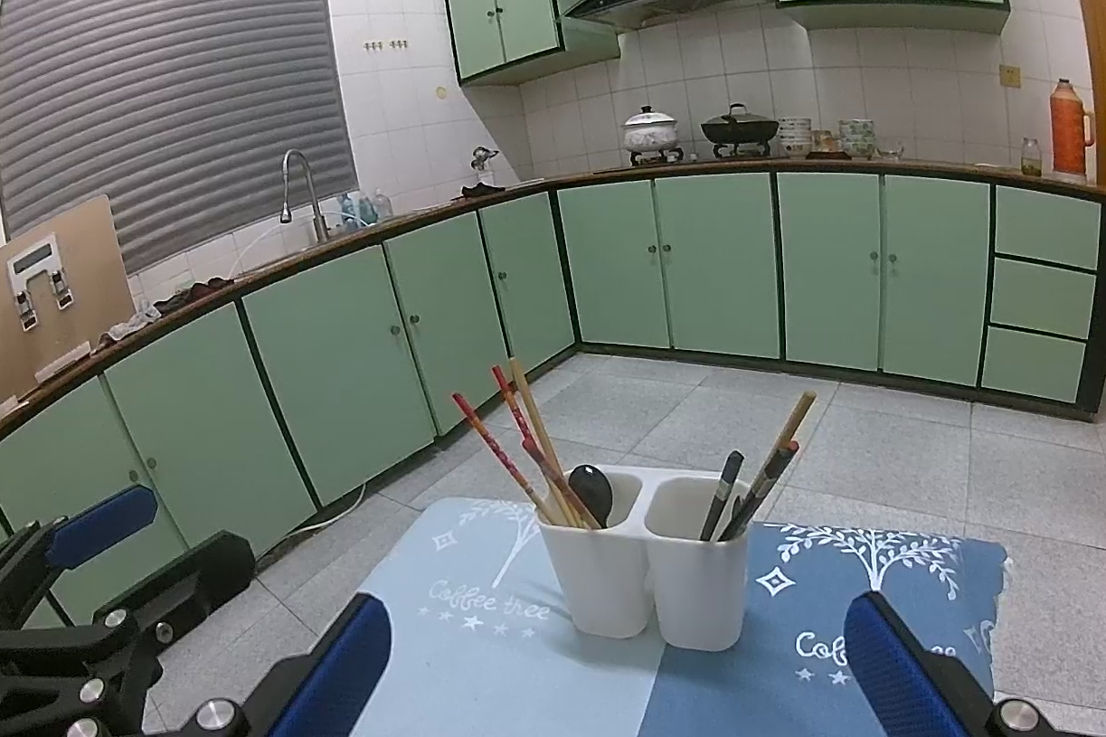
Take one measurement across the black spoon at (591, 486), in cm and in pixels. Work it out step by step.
Real size ≈ 4.3 cm
Edges: (576, 467), (611, 510)
Apparent size = √((611 - 576)² + (510 - 467)²) = 55 px
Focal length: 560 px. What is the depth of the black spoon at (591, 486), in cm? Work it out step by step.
Distance = focal length · real size / apparent size = 560 · 4.3 / 55 = 43.8 cm
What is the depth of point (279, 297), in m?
1.272
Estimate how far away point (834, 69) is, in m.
1.710
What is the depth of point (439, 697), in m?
0.396
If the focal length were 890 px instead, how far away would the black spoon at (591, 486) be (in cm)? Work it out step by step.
Distance = focal length · real size / apparent size = 890 · 4.3 / 55 = 69.6 cm
